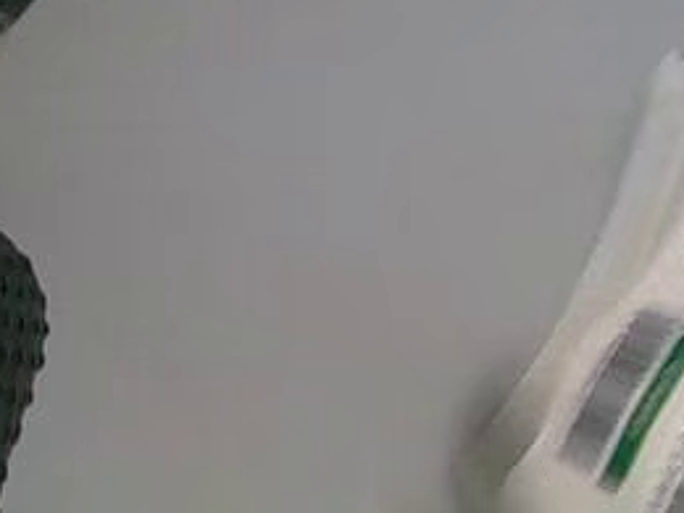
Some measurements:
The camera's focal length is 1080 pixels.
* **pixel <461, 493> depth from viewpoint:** 18.6 centimetres
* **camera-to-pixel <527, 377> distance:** 18.9 centimetres
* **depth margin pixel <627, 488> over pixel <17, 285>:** 5.2 centimetres
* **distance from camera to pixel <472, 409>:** 19.5 centimetres
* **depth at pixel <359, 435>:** 21.3 centimetres
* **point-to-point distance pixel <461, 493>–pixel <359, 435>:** 3.2 centimetres
